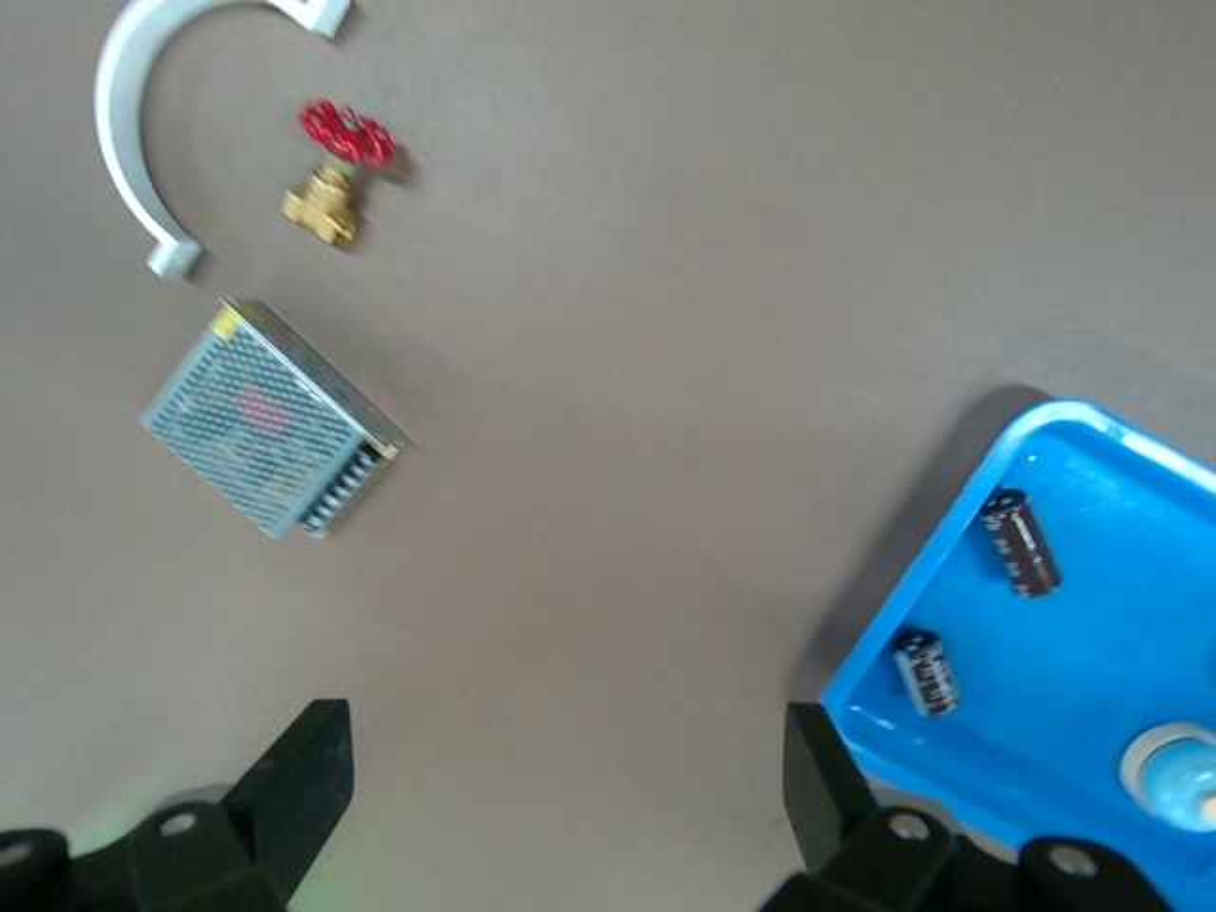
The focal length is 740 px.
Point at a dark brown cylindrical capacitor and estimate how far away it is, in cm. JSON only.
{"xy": [1032, 570], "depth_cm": 43.6}
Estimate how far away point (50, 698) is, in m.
0.55
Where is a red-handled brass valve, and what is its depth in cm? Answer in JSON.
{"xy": [352, 141], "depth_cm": 40.1}
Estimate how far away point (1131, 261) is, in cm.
42.0
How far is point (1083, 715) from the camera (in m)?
0.48
